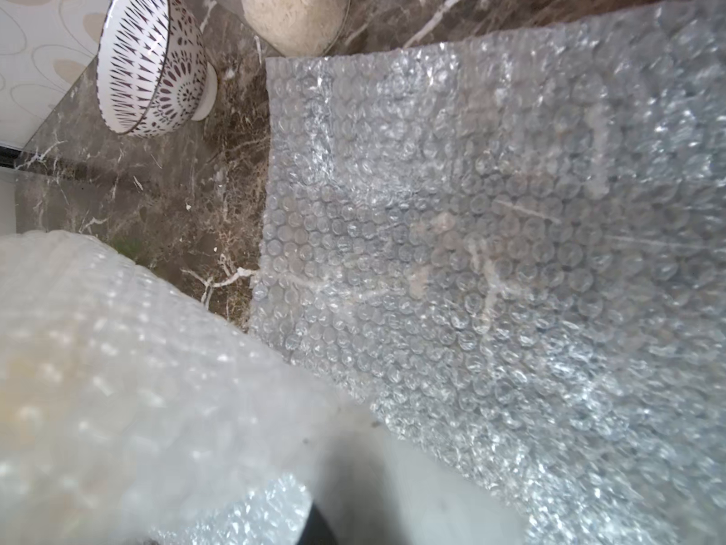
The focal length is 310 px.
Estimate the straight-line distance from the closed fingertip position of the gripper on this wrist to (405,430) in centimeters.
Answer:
9.2

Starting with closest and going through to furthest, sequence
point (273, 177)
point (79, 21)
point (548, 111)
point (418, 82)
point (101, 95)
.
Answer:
point (548, 111) → point (418, 82) → point (273, 177) → point (101, 95) → point (79, 21)

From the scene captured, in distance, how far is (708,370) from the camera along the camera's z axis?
4.63 inches

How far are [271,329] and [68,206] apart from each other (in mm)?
442

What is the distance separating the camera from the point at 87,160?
1.320 feet

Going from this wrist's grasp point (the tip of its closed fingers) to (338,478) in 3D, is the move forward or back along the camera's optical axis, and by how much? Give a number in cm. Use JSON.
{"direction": "back", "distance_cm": 2.0}

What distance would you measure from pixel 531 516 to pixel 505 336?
0.078 m

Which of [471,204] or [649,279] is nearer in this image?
[649,279]

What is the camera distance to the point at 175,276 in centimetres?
29.8

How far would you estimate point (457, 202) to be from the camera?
0.161 metres

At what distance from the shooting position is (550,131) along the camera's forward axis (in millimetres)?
142

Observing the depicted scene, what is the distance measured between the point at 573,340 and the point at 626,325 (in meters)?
0.019

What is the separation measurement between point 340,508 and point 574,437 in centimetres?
12.1

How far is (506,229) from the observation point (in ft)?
0.490

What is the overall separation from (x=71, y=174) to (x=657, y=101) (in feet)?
2.057

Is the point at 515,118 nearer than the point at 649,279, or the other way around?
the point at 649,279

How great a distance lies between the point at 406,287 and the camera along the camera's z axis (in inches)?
6.85

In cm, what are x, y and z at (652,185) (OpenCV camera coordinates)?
(11.5, -3.2, 12.5)

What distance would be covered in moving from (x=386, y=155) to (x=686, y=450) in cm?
17.8

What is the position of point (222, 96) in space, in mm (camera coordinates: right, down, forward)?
(-124, -144, 262)

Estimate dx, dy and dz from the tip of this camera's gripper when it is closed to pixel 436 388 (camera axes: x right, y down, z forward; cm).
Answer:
(4.2, 0.8, 6.9)

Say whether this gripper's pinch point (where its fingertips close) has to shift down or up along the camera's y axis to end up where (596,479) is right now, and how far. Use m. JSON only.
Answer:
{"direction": "down", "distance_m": 0.032}

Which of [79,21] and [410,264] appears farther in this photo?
[79,21]

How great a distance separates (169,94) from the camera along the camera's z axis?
0.211 m

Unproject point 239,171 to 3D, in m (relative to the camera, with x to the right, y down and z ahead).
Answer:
(-0.103, -0.078, 0.250)

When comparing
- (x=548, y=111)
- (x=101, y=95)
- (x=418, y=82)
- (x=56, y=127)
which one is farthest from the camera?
(x=56, y=127)

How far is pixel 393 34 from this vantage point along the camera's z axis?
181mm
